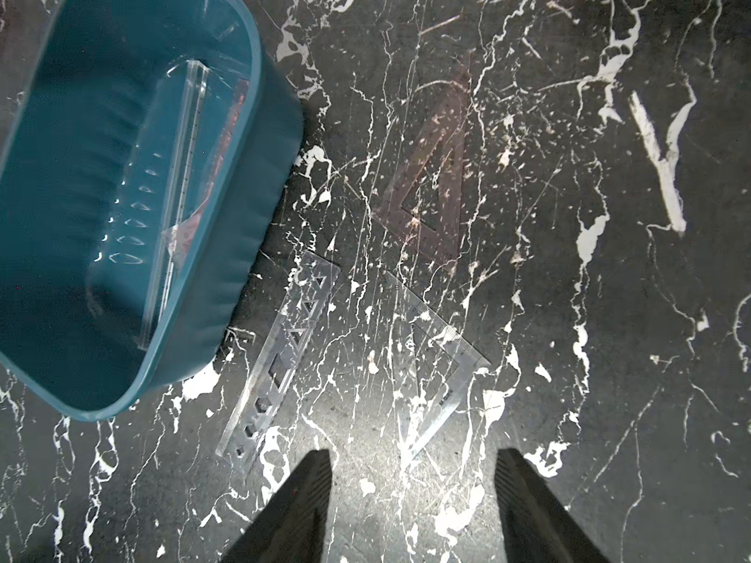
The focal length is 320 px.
Euclidean distance, fingertips → the reddish triangular ruler @ <441, 135>? I need it in centimetres. Round it. Write numbers in words. Nineteen centimetres.
